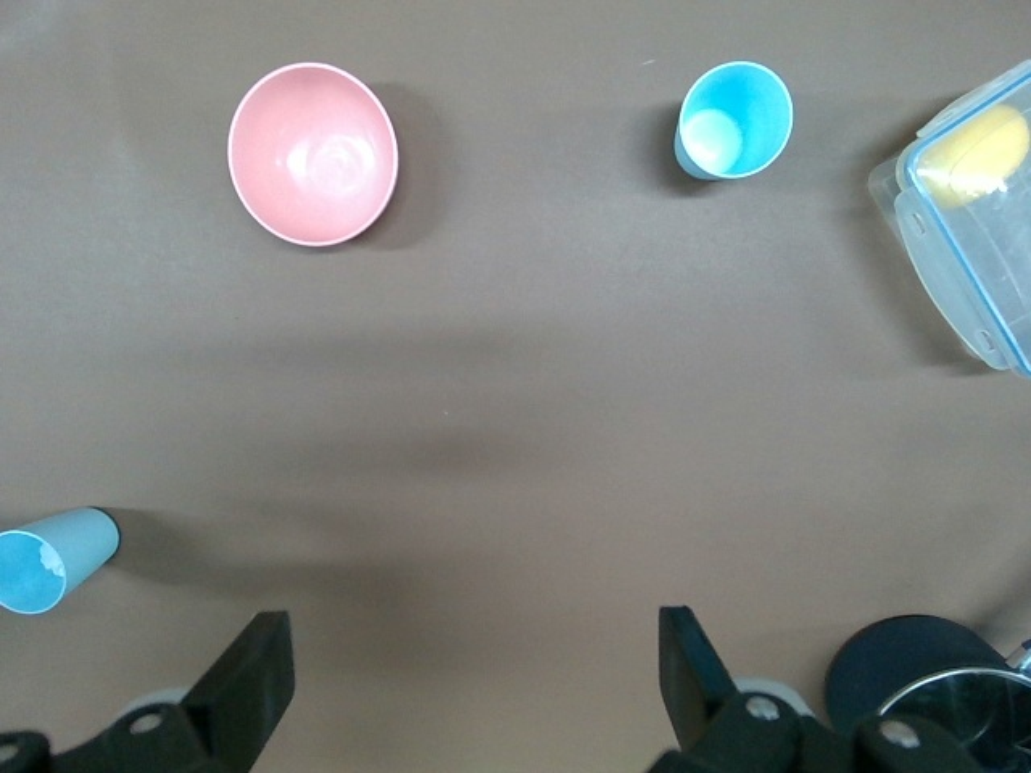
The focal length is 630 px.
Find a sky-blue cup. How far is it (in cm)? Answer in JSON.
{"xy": [735, 119], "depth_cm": 48.8}
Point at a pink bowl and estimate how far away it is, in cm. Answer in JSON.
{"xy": [313, 144], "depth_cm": 50.9}
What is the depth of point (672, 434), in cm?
55.0
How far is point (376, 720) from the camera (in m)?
0.63
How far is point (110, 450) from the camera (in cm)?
59.2
